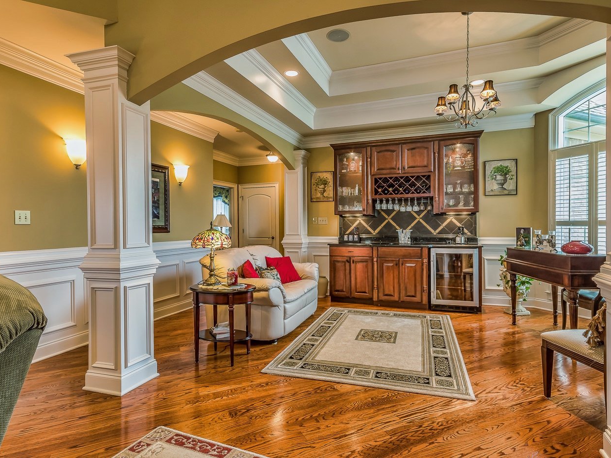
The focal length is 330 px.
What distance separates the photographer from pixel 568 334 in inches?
87.7

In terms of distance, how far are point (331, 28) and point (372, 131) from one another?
7.54 feet

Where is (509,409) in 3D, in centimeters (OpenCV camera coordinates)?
(135, 119, 217)

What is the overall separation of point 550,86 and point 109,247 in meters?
5.06

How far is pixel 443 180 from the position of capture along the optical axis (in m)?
4.95

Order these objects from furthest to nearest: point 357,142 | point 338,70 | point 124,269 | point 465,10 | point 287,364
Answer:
point 357,142 → point 338,70 → point 287,364 → point 124,269 → point 465,10

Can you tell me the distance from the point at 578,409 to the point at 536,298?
9.90 ft

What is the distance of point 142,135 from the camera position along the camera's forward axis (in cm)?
267

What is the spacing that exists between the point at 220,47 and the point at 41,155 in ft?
7.18

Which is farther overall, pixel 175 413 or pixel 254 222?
pixel 254 222

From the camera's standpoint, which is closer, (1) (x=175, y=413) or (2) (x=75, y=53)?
(1) (x=175, y=413)

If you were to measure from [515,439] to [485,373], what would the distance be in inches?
34.4

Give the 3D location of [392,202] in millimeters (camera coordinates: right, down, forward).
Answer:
(1441, -447, 5497)

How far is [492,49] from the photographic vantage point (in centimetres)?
379

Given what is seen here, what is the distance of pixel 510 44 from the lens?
374 centimetres

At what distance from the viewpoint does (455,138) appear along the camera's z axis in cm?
487

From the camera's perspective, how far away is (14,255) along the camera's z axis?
2935mm

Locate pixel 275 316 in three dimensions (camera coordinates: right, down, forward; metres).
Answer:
(-0.30, 0.90, 3.39)

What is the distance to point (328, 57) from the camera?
402 cm

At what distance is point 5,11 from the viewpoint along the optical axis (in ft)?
7.56

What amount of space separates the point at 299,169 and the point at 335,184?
26.5 inches

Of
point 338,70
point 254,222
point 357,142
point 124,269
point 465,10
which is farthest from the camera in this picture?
point 254,222

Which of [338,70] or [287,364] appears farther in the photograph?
[338,70]
